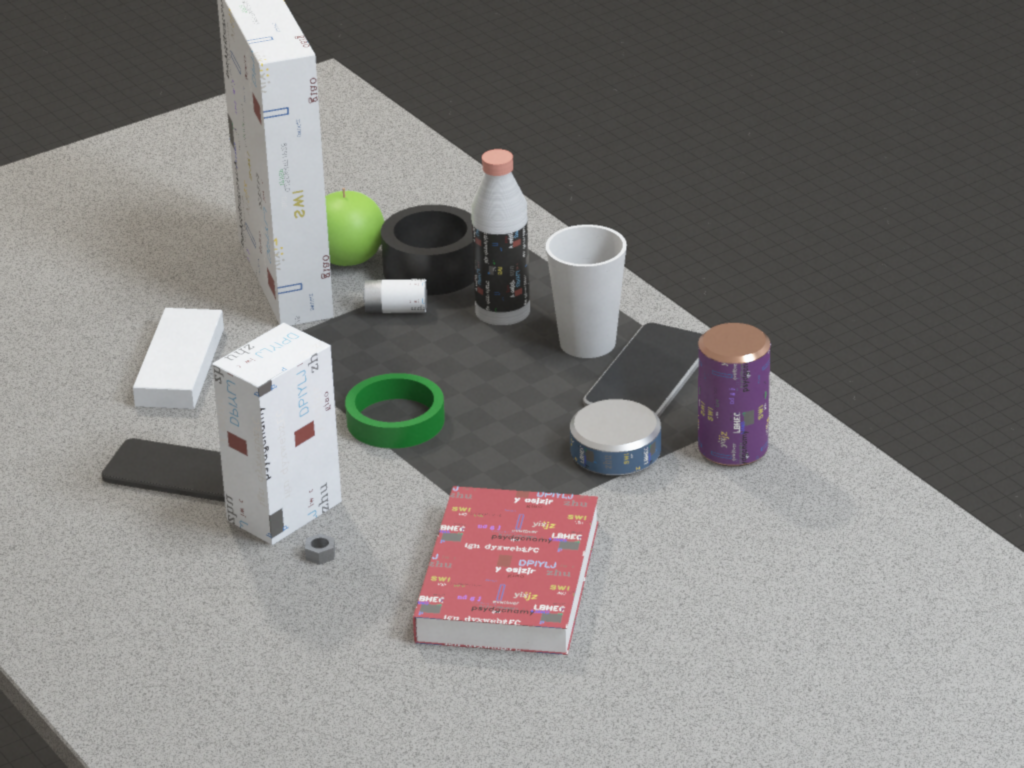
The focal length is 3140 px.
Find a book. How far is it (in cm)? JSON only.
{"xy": [507, 571], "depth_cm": 275.4}
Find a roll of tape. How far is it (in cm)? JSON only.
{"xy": [395, 430], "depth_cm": 295.8}
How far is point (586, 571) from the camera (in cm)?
279.8
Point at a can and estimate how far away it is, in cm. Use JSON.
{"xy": [615, 437], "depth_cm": 291.2}
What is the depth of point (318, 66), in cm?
362.9
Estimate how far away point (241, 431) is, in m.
2.800
